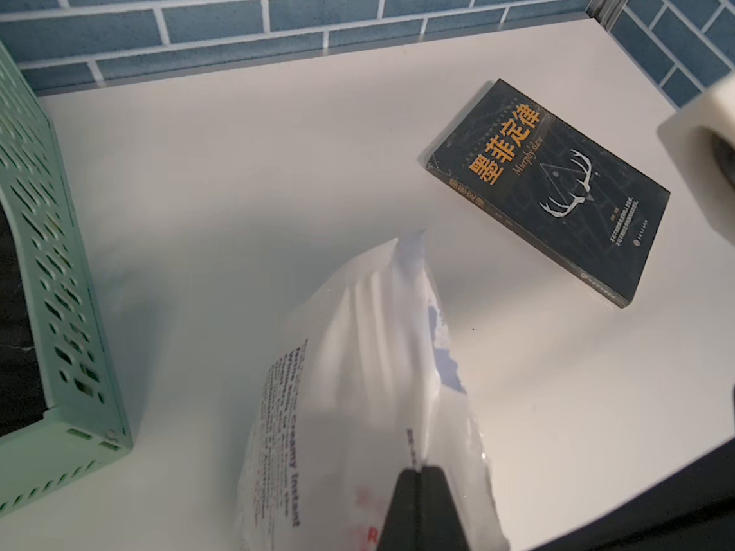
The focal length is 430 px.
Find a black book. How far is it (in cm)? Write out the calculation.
Location: (582, 206)
Edges: (461, 120), (649, 252)
Size in pixels = √((649 - 461)² + (252 - 120)²) = 230 px
True size ≈ 20.6 cm
Distance = focal length · true size / size in pixels = 430 · 20.6 / 230 = 38.5 cm
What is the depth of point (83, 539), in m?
0.225
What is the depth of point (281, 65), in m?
0.423
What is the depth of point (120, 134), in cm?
34.6
